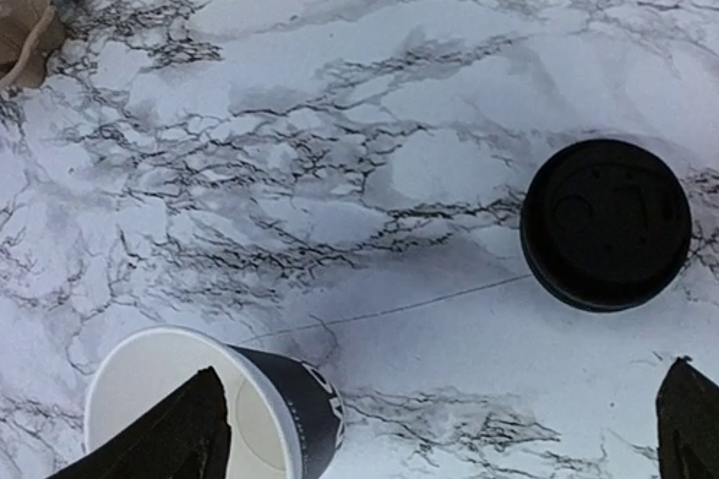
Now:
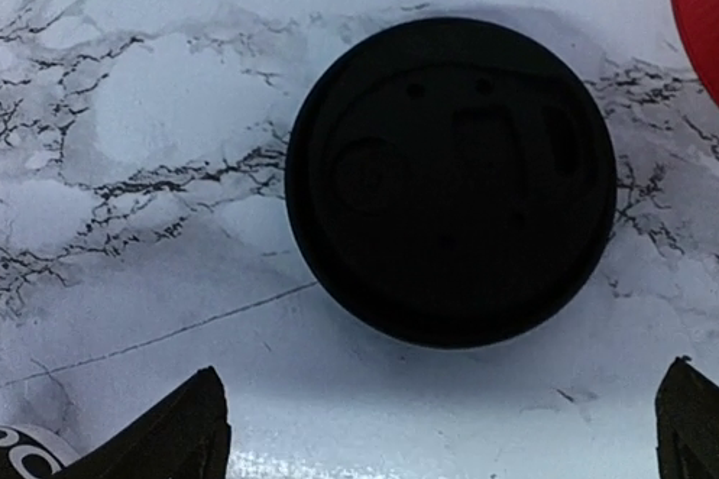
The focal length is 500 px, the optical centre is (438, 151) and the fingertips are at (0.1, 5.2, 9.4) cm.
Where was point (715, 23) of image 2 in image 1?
out of view
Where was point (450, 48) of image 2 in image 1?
[614, 155]
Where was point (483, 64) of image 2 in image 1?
[629, 164]
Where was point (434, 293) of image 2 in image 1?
[600, 272]
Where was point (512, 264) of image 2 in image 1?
[638, 261]
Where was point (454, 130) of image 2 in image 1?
[614, 196]
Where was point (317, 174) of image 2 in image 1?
[549, 209]
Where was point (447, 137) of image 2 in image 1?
[611, 198]
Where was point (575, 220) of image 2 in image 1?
[669, 243]
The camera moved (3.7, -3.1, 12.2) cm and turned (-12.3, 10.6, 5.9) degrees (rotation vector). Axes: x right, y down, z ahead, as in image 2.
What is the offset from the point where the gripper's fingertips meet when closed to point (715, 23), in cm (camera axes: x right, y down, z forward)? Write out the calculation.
Same point in image 1: out of view, so can't triangulate
Depth by eye: about 13.7 cm
Right of the camera: about 8.7 cm
Down from the camera: about -4.0 cm
From the fingertips = (right, down, depth) - fingertips = (8.7, -4.0, 13.7) - (0.1, 5.2, 9.4) = (8.6, -9.2, 4.3) cm
Would closing now pinch that exact spot? no
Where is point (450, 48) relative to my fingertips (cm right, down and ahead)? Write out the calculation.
Same point in image 1: (614, 155)
Lens distortion: too large to triangulate
Depth by eye: about 12.4 cm
Right of the camera = (x - centre x) * depth / focal length = (450 - 438) * 12.4 / 500 = 0.3 cm
Down from the camera = (y - centre y) * depth / focal length = (48 - 151) * 12.4 / 500 = -2.6 cm
From the fingertips = (right, down, depth) - fingertips = (0.3, -2.6, 12.4) - (0.1, 5.2, 9.4) = (0.2, -7.8, 3.0) cm
Would closing now pinch that exact spot? no
